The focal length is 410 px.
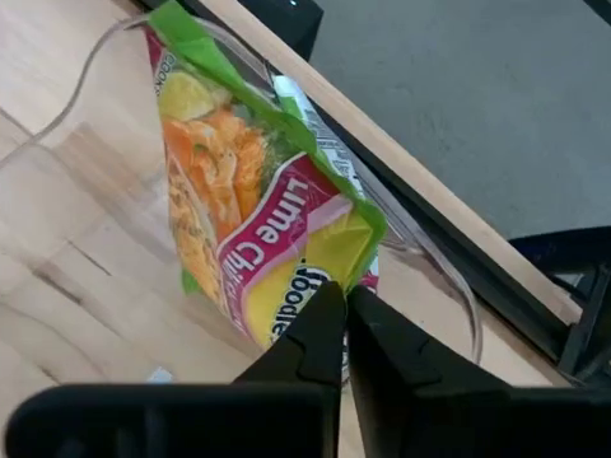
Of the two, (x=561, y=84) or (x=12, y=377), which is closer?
(x=12, y=377)

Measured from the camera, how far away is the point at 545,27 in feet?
4.642

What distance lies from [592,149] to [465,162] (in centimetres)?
47.7

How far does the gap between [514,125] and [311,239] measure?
144.6 cm

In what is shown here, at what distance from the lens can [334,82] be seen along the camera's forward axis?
125.2 centimetres

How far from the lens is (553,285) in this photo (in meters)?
0.268

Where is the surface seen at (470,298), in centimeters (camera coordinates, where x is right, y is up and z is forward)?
(10.4, -4.4, 26.1)

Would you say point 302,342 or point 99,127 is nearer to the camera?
point 302,342

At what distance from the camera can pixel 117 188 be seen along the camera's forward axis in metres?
0.232

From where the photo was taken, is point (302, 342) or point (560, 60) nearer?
point (302, 342)

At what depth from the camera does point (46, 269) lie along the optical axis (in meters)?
0.220

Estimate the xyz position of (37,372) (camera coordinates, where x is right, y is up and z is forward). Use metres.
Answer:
(-0.139, -0.074, 0.213)

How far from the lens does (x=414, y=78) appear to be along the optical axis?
4.267 ft

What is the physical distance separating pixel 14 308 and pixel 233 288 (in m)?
0.157

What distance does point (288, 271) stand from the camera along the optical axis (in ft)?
0.389

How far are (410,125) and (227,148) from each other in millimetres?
1247

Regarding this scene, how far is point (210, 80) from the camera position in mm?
116

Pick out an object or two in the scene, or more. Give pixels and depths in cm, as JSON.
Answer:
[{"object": "packet", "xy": [243, 191], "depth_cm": 11.8}]
